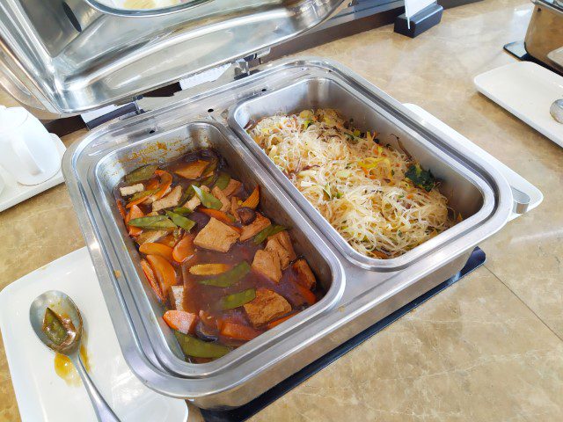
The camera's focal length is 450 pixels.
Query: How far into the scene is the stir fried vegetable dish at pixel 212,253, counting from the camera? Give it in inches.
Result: About 22.7 inches
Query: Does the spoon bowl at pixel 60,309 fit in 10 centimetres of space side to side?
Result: Yes
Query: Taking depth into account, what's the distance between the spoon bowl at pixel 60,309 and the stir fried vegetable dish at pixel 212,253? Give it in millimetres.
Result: About 194 millimetres
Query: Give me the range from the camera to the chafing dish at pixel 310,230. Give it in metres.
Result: About 0.520 metres
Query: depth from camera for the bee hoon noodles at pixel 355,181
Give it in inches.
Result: About 24.9 inches
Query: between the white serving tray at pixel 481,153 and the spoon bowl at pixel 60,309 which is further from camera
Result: The white serving tray
